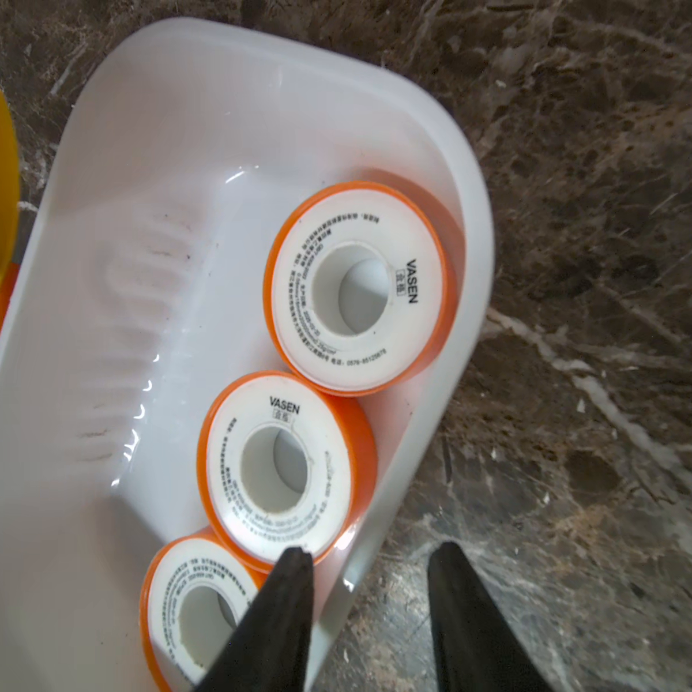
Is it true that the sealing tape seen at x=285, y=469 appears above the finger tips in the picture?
Yes.
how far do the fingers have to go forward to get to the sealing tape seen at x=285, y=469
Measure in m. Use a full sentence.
Along the gripper's pointing direction, the sealing tape seen at x=285, y=469 lies ahead of the fingertips by 0.063 metres.
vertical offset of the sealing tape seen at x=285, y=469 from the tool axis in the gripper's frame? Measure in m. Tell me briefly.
It's 0.032 metres down.
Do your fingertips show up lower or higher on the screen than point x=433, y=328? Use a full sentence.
In the photo, the fingertips appear lower than point x=433, y=328.
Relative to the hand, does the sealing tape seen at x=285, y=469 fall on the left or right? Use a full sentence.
The sealing tape seen at x=285, y=469 lies to the gripper's left.
